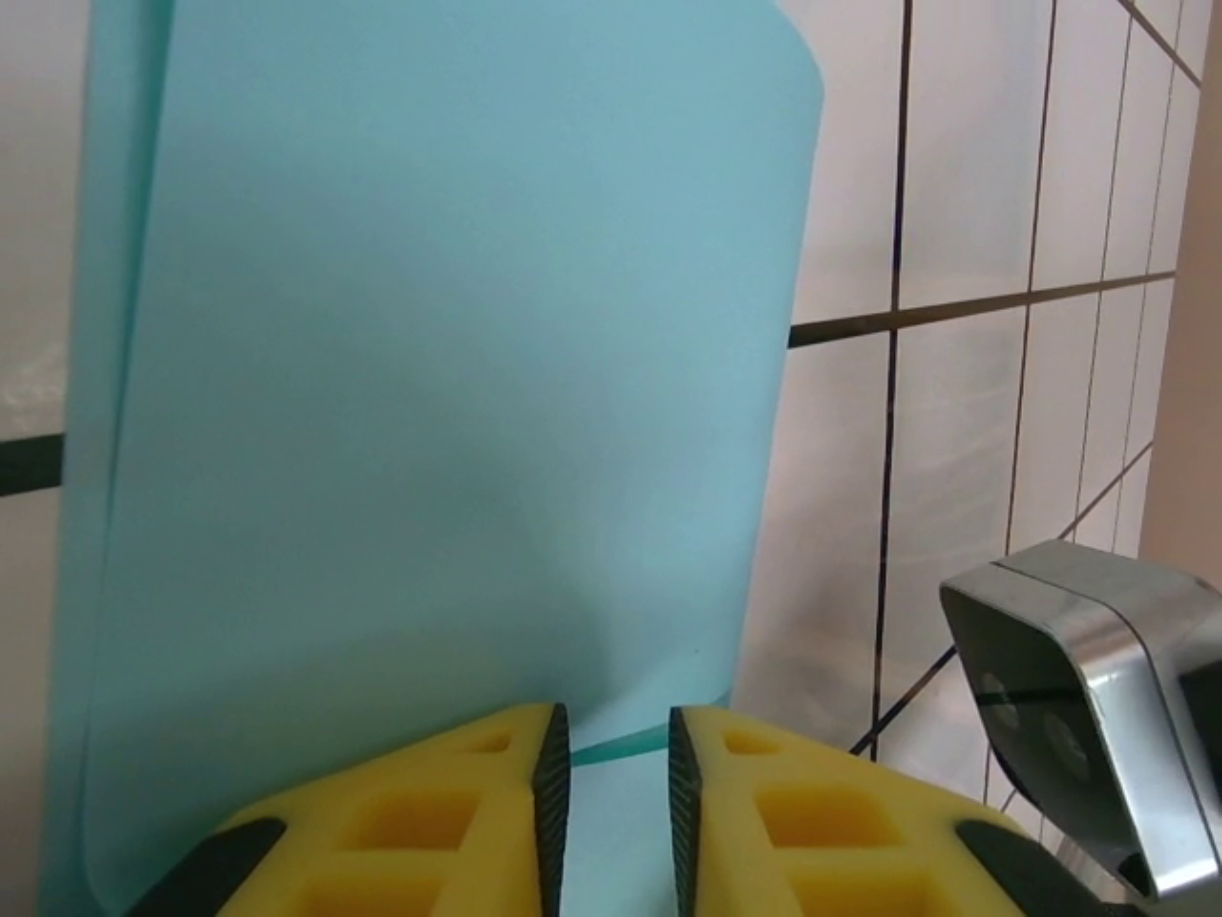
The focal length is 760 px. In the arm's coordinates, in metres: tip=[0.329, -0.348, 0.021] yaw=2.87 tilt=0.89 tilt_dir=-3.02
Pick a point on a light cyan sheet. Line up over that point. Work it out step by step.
Light cyan sheet: at (443, 405)
Going straight down, the gripper lands at: (562, 712)
Gap right in the image ≈ -0.017 m
Gap up in the image ≈ 0.041 m
Image right, in the arm's axes = (cos(yaw), sin(yaw)) = (cos(2.87), sin(2.87)) = (-0.963, 0.268)
Image up, in the arm's axes = (-sin(yaw), cos(yaw)) = (-0.268, -0.963)
Move = gap right × image right + gap up × image up = -0.017 × (-0.963, 0.268) + 0.041 × (-0.268, -0.963) = (0.005, -0.044) m
New position = tip + move = (0.329, -0.348) + (0.005, -0.044) = (0.334, -0.392) m
Distance to move = √(0.005² + (-0.044)²) = 0.044 m
Lined up already (within 0.02 m)? 0.044 ≥ 0.02, so no
